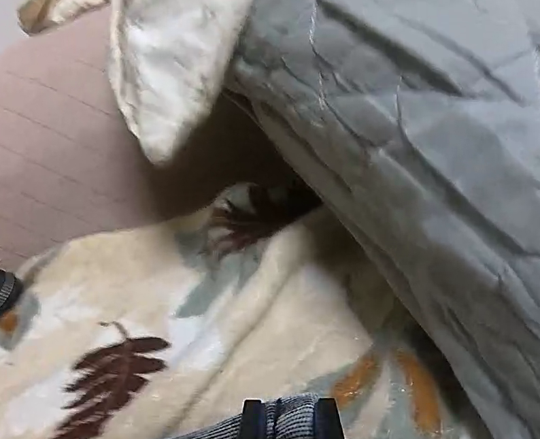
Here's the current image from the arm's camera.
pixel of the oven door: no oven door in view
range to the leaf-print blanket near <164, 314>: 0.258 m
